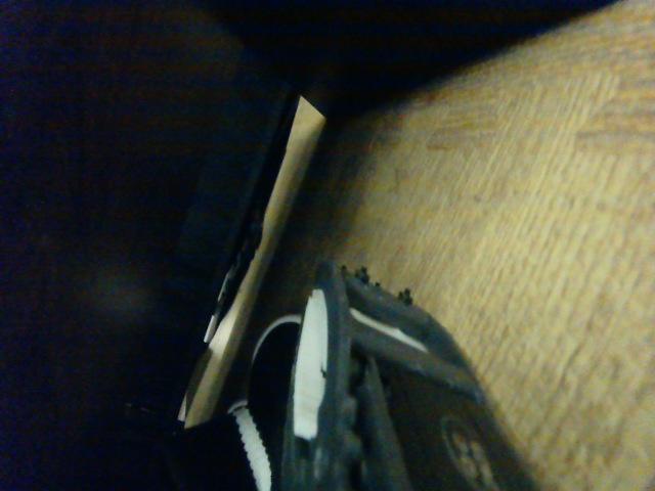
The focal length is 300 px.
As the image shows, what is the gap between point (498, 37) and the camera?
10.4 cm

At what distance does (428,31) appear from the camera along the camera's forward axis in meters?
0.12

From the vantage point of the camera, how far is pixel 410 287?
100 millimetres

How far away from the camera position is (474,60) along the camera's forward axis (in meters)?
0.12

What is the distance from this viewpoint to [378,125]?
17.4 centimetres

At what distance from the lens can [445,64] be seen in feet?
0.43

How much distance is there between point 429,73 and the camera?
0.14 metres

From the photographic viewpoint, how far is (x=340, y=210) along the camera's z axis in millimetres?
178
